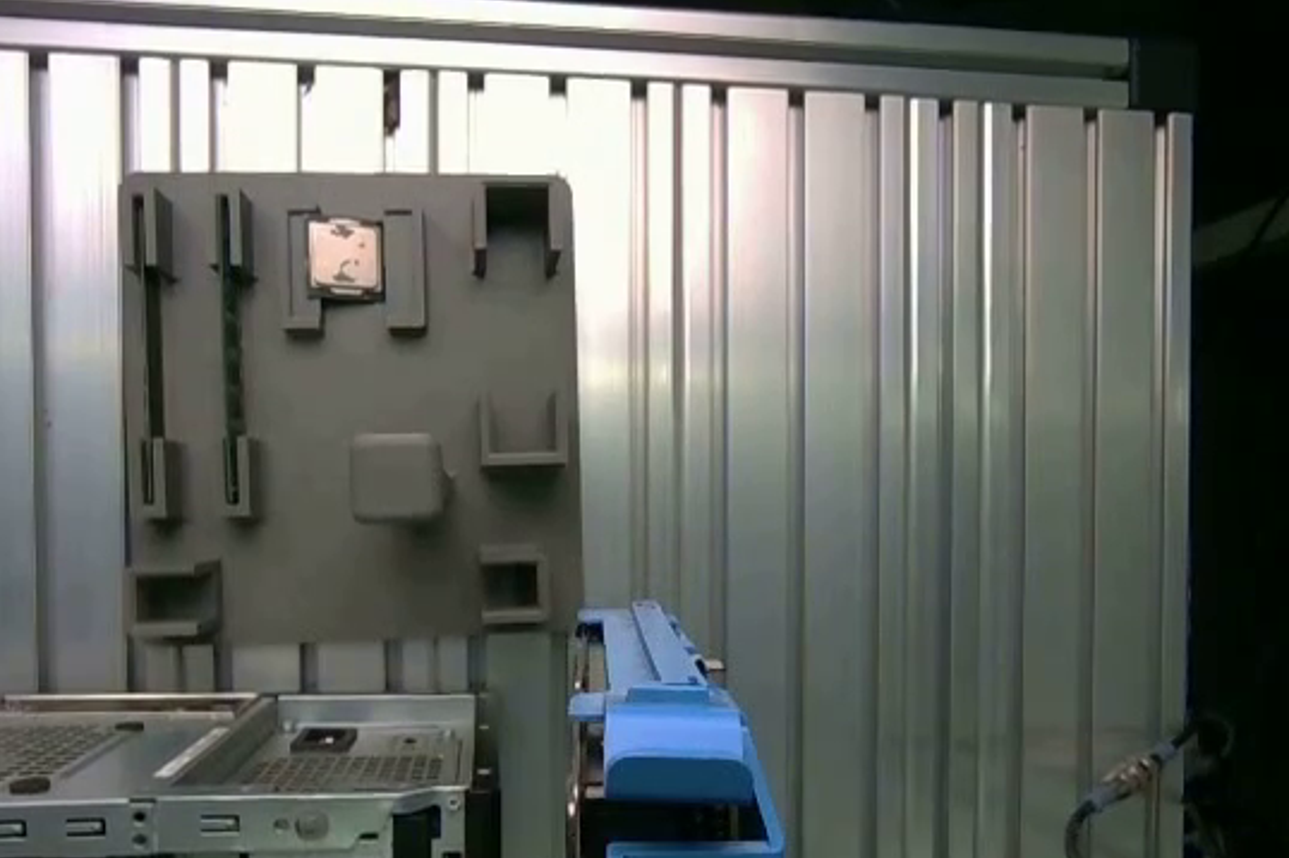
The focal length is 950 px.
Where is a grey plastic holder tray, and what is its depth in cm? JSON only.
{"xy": [351, 343], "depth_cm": 44.2}
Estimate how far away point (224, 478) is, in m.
0.417
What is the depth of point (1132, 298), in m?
0.497
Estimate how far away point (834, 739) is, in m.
0.482
